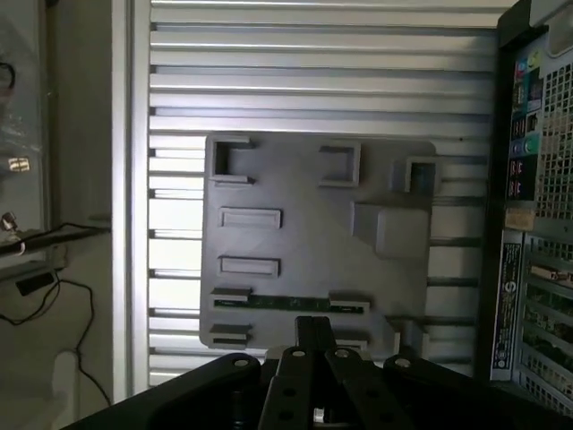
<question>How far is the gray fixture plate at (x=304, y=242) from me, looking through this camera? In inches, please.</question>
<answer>About 13.2 in.</answer>
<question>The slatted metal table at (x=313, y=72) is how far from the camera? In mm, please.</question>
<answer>About 336 mm.</answer>
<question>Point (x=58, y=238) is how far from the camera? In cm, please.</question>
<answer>About 50.6 cm.</answer>
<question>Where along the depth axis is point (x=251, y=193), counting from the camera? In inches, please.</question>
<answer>About 13.2 in.</answer>
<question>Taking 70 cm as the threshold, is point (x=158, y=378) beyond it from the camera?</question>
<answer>No.</answer>
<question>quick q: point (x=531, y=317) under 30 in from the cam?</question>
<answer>Yes.</answer>
